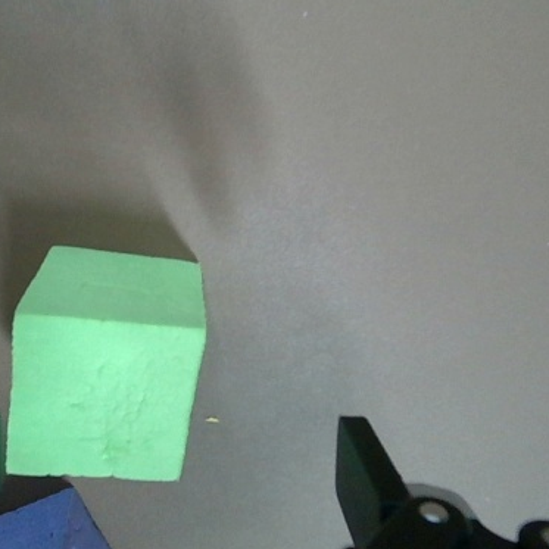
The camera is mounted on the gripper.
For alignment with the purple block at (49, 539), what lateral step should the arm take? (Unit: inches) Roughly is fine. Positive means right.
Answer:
-2
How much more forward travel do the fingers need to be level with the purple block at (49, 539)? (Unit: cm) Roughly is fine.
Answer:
7
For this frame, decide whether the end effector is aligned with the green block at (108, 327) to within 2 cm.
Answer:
No
